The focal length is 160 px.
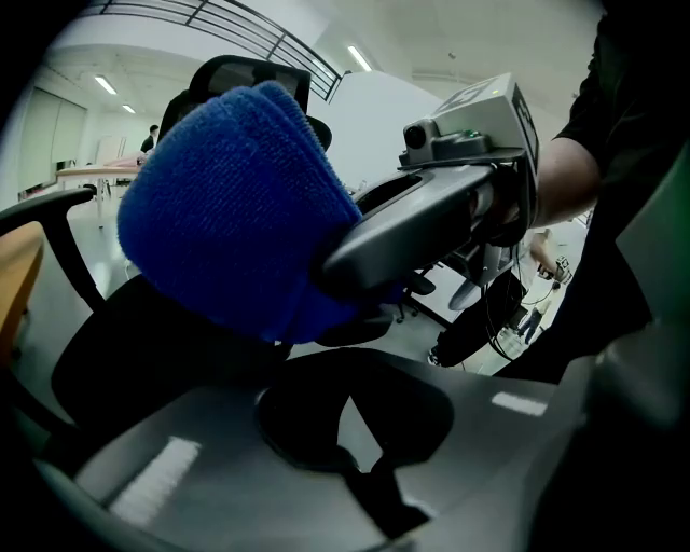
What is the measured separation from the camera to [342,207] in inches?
3.24

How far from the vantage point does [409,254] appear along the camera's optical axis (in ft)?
0.263

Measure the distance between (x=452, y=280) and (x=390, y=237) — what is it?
86.85 inches

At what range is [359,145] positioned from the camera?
2.244 m

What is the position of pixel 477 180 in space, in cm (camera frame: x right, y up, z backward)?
(7.7, 5.4, -7.4)

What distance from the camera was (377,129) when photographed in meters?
2.040

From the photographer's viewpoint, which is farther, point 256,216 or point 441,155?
point 441,155

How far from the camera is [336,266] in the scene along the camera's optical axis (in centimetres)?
7.8

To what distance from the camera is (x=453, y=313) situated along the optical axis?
6.098 ft

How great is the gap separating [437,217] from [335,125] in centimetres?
360.9

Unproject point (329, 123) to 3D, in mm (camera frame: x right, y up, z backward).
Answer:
(-359, 2887, -2528)

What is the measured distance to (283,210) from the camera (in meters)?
0.068

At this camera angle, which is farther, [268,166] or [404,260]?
[404,260]

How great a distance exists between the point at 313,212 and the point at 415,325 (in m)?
1.997

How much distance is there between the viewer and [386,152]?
80.00 inches

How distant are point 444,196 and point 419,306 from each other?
86.88 inches

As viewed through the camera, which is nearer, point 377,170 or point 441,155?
point 441,155
